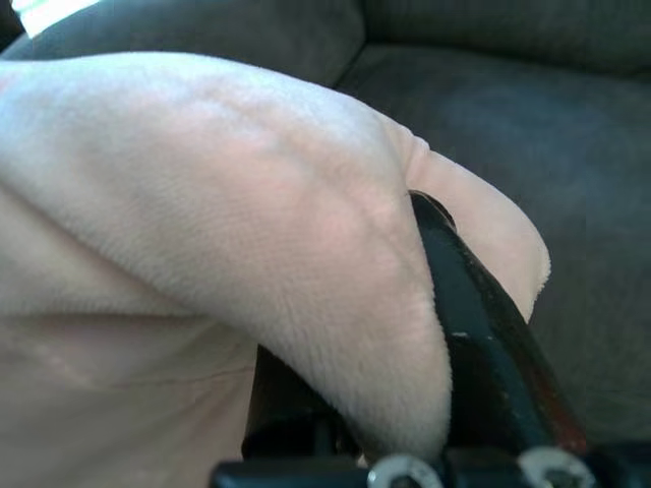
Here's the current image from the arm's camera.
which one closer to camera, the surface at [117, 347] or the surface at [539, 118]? It looks like the surface at [117, 347] is nearer.
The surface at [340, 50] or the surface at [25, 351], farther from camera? I think the surface at [340, 50].
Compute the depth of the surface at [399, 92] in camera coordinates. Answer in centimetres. Depth: 55.5 cm.
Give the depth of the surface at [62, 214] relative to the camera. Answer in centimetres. 5.8 cm, roughly.
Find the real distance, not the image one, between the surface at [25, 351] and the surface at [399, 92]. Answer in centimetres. That's roughly 55.3 cm.
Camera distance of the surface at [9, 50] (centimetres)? Around 40.3 cm.
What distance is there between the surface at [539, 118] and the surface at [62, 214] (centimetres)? Roughly 55.4 cm in a straight line.
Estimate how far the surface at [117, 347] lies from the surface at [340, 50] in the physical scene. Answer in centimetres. Approximately 57.1 cm.
